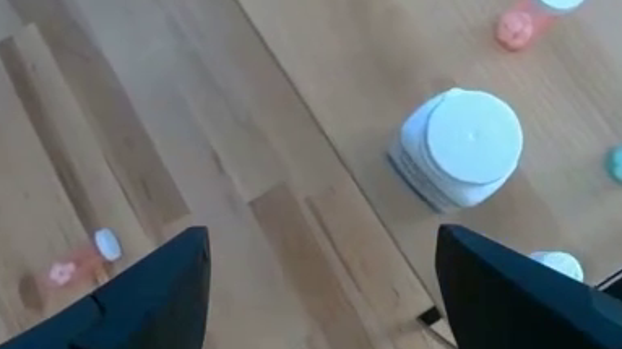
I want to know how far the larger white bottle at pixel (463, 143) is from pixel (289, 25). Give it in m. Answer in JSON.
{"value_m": 0.145}
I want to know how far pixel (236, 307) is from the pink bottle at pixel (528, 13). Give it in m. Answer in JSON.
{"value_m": 0.306}
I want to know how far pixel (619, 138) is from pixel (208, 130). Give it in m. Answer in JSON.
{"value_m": 0.305}
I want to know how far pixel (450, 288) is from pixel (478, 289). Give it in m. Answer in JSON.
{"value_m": 0.011}
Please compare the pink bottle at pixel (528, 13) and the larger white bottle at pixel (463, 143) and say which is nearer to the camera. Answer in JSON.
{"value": "larger white bottle"}
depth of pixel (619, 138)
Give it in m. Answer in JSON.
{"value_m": 0.303}
